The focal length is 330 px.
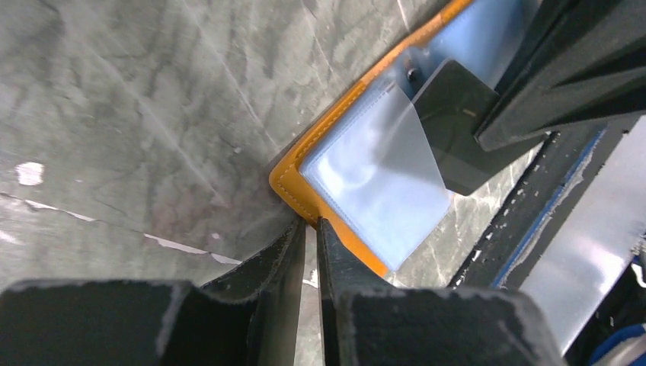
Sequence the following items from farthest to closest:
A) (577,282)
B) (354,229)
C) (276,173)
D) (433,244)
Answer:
(577,282), (433,244), (354,229), (276,173)

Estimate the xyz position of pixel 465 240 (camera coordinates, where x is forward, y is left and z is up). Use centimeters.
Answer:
(24.2, -10.6, -4.1)

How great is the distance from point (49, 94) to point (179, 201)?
0.160 feet

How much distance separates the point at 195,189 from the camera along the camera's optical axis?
12.0 centimetres

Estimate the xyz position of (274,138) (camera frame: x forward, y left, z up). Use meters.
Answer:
(0.129, 0.019, 0.018)

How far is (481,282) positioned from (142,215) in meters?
0.274

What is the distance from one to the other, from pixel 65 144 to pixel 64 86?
1.7 centimetres

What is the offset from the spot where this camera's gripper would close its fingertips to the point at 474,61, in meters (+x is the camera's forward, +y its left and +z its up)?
(0.005, -0.078, 0.076)

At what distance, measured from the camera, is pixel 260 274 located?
0.271 feet

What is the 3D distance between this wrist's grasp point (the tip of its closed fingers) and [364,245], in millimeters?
33

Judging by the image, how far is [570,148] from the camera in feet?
0.891

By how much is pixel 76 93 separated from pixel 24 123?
15 mm

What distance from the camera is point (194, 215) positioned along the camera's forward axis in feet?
0.407

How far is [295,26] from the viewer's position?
4.57 inches

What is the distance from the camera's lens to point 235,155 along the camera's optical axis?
12.3 centimetres

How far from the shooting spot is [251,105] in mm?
119

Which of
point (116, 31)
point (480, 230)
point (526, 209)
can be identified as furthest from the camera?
point (526, 209)

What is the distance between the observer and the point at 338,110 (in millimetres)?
138

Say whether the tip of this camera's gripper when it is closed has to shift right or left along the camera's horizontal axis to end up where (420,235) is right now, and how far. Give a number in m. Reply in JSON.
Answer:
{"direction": "right", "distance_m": 0.059}

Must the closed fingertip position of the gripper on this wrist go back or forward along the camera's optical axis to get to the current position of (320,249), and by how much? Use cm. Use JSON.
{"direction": "back", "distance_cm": 4.2}

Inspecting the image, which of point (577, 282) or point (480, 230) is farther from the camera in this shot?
point (577, 282)

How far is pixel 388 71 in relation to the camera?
14.1 centimetres

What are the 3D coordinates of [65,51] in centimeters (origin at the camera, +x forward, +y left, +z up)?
(8.7, 6.9, 3.6)

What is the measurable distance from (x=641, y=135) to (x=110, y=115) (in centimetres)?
48.2

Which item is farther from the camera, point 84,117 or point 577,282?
point 577,282

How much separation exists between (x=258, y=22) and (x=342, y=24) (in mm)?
34

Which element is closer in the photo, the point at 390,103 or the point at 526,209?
the point at 390,103
